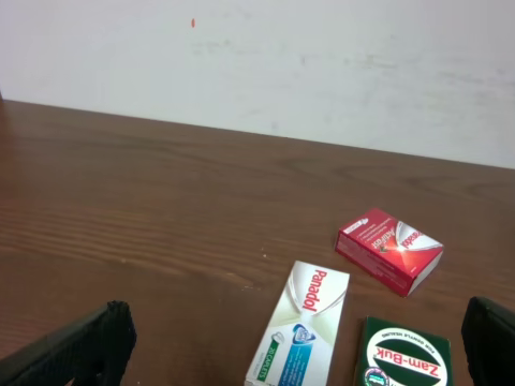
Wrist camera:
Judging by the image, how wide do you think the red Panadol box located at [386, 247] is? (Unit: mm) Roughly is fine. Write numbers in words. eighty-eight millimetres
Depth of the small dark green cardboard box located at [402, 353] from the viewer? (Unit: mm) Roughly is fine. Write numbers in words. two hundred forty-nine millimetres
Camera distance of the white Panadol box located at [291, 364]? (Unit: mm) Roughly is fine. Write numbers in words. two hundred thirty-one millimetres
